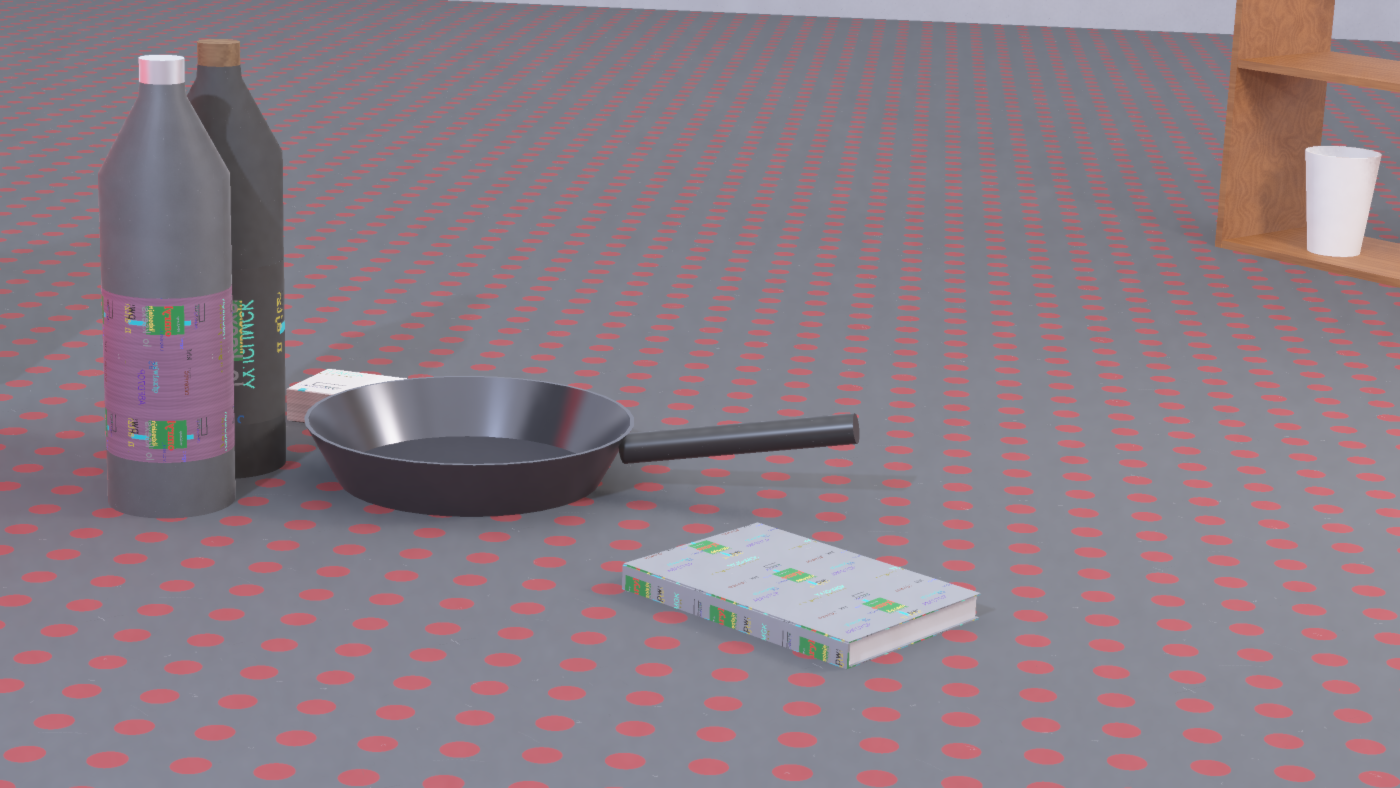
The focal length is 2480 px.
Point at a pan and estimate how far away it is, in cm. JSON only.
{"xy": [510, 436], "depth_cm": 190.9}
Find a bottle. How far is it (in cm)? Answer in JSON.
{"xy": [167, 306], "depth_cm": 166.7}
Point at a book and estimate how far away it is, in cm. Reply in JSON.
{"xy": [801, 594], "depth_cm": 154.6}
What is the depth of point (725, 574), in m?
1.58
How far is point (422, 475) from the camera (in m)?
1.71
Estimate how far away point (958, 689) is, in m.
1.45
